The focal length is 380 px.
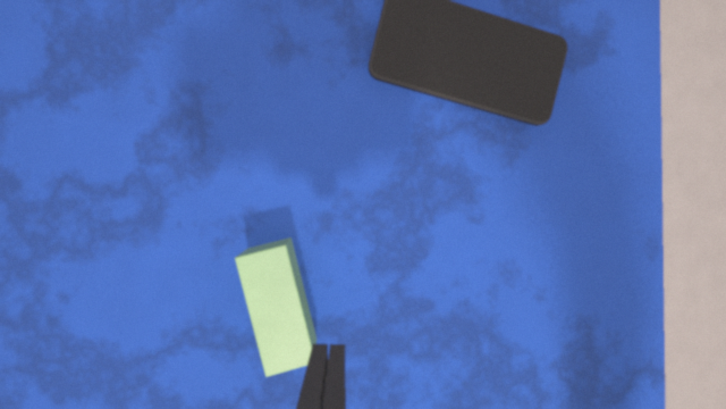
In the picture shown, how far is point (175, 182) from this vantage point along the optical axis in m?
0.283

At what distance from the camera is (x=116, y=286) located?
11.03 inches

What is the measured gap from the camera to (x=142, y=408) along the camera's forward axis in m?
0.285

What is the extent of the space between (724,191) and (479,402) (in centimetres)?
150.1

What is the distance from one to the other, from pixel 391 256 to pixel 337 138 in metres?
0.101

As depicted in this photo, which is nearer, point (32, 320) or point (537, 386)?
point (32, 320)

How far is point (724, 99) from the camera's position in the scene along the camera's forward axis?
1279 mm

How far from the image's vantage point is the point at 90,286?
27.8 cm

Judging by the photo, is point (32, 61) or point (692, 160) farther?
point (692, 160)

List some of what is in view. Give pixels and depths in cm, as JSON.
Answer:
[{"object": "block", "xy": [277, 305], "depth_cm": 25.0}, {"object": "phone", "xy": [469, 58], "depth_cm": 29.5}]

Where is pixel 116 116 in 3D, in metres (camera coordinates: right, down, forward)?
(-0.179, -0.064, 0.277)

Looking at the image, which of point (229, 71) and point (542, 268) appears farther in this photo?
point (542, 268)

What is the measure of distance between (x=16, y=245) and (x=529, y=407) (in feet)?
1.347

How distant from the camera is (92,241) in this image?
278 mm

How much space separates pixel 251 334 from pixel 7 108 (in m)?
0.235

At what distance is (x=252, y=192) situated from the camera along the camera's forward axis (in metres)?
0.289

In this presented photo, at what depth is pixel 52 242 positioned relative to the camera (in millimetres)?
275

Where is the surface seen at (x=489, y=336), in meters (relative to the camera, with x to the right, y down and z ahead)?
(0.103, 0.108, 0.311)
